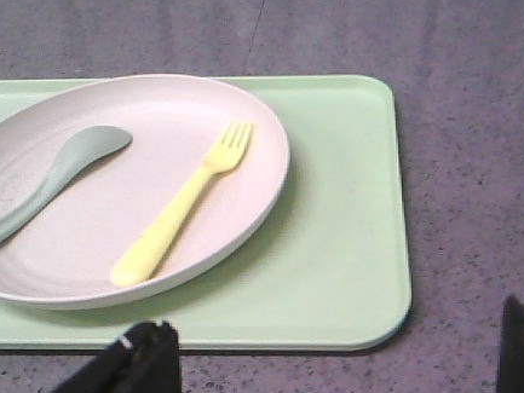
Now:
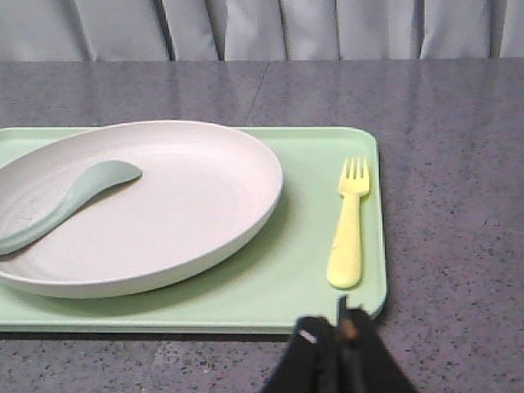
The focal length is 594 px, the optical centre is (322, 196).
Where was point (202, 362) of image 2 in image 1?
[209, 383]
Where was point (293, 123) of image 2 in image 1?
[298, 67]
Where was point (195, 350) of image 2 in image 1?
[200, 367]
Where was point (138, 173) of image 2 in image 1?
[128, 139]
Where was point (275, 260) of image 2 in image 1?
[285, 250]
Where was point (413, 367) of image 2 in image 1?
[443, 388]
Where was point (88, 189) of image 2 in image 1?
[73, 163]
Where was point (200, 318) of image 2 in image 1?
[205, 327]
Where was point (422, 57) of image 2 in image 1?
out of view
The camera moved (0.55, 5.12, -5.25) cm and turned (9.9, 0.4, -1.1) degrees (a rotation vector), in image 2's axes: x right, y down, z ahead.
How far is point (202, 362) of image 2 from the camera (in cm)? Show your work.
Match in image 1: (209, 383)
Lens distortion: small
With the camera's turn undone = (209, 383) rotated by (-9.9, -0.4, 1.1) degrees = (191, 501)
Disparity in y = 501 - 362 = 139 px
Pixels from centre = 501 - 196 = 305 px
Depth = (focal length × move down - pixels from centre × move ahead) / disparity = (594 × 5.12 - 305 × (-5.25)) / 139 = (3041.28 - (-1601.25)) / 139 = 4642.53 / 139 = 33.4 cm
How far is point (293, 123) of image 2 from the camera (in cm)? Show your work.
Match in image 1: (298, 67)
Lens distortion: small
With the camera's turn undone = (298, 67) rotated by (-9.9, -0.4, 1.1) degrees = (296, 171)
Disparity in y = 171 - 123 = 48 px
Pixels from centre = 171 - 196 = -25 px
Depth = (focal length × move down - pixels from centre × move ahead) / disparity = (594 × 5.12 - (-25) × (-5.25)) / 48 = (3041.28 - 131.25) / 48 = 2910.03 / 48 = 60.6 cm
